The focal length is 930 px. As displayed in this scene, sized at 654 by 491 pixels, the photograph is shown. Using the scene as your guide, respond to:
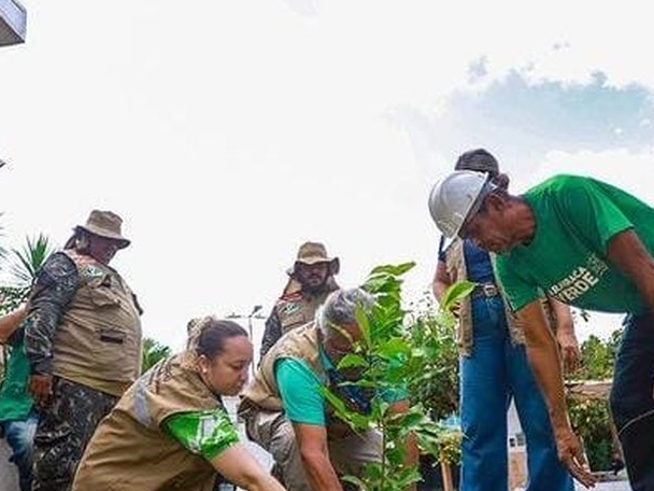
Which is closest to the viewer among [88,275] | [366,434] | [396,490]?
[396,490]

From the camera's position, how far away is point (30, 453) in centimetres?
481

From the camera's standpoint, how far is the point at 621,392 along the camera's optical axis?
3708mm

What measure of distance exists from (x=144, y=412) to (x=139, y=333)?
62.8 inches

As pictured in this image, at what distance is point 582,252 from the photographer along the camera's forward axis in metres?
3.35

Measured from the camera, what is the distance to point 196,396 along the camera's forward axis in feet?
11.1

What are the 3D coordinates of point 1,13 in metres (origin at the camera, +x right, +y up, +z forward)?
(-3.01, 2.15, 8.34)

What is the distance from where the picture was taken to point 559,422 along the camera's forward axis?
3.68 metres

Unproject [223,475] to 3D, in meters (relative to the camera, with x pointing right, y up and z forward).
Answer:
(-0.38, -0.83, 3.34)

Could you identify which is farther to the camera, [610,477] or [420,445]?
[610,477]

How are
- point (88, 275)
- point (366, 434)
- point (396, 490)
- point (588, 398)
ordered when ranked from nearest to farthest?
point (396, 490) → point (366, 434) → point (88, 275) → point (588, 398)

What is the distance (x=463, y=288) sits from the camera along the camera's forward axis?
3.15 meters

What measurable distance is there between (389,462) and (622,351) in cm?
112

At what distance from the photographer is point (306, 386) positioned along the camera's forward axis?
341 cm

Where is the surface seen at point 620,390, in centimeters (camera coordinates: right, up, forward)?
(112, -56, 371)

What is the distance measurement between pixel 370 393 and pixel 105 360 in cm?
153

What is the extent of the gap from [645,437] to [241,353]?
1.58m

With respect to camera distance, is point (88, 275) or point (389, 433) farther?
point (88, 275)

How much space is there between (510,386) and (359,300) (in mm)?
1375

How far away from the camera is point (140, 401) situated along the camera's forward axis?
348 cm

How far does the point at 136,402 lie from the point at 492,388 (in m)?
1.71

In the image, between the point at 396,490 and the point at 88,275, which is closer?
the point at 396,490

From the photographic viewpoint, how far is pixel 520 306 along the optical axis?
3.64 meters
